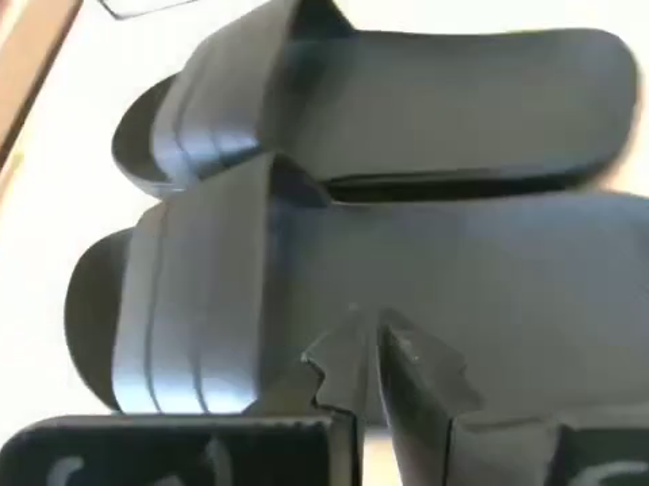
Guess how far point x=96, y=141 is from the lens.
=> It's about 347 mm away.
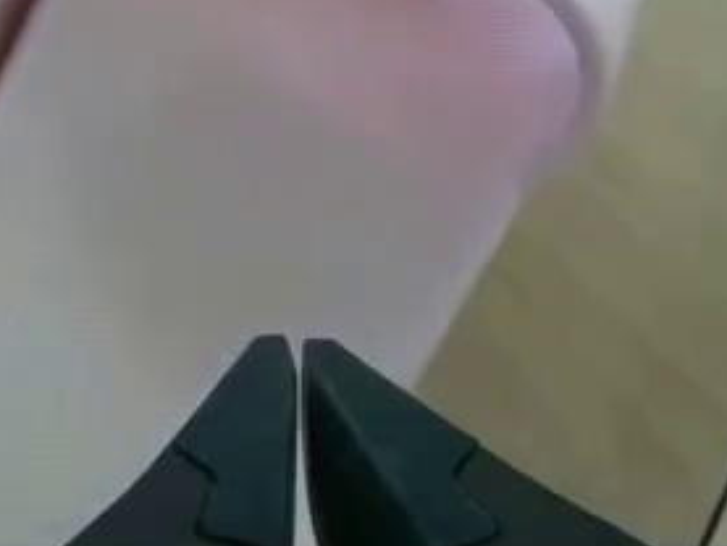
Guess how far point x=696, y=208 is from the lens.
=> It's about 200 mm away.
